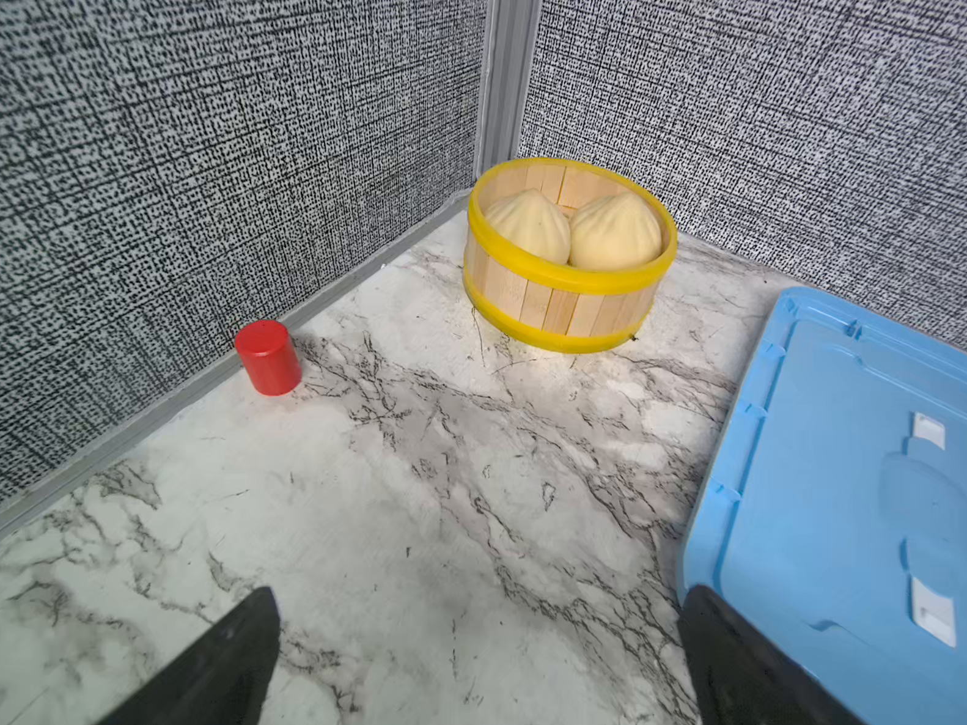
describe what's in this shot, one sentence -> A marble-patterned surface with grey fabric-textured panels behind it holds a yellow-rimmed steamer basket of buns, a small red cylinder and a light blue plastic lid or tray, with dark gripper tips at the bottom edge.
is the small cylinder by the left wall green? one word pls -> Red
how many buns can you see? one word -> Two
Does the yellow steamer basket at pixel 566,297 surpass 4 inches in width? Reply YES or NO. -> YES.
The yellow steamer basket at pixel 566,297 and the red cup at pixel 269,356: which of them is farther from the lens? -> The yellow steamer basket.
